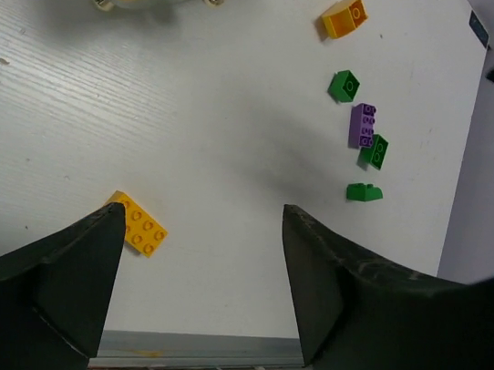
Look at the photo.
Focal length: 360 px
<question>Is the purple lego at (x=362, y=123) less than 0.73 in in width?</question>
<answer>no</answer>
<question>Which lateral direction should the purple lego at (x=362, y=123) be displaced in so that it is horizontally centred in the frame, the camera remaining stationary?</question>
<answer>left</answer>
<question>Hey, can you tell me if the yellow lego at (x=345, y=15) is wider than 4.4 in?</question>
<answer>no</answer>
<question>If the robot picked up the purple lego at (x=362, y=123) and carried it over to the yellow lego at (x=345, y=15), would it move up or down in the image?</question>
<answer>up</answer>
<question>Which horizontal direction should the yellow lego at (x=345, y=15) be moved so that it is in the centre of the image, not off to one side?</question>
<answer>left</answer>
